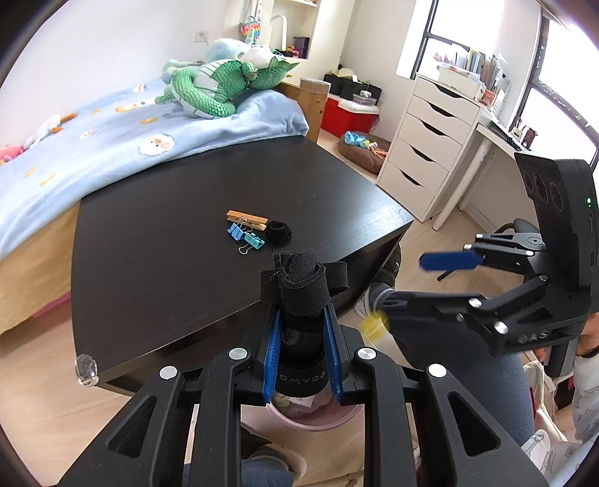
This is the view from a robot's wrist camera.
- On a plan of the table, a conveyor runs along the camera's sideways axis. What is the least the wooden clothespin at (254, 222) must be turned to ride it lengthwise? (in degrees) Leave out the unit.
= 13
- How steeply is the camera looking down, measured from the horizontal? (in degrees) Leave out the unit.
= 47
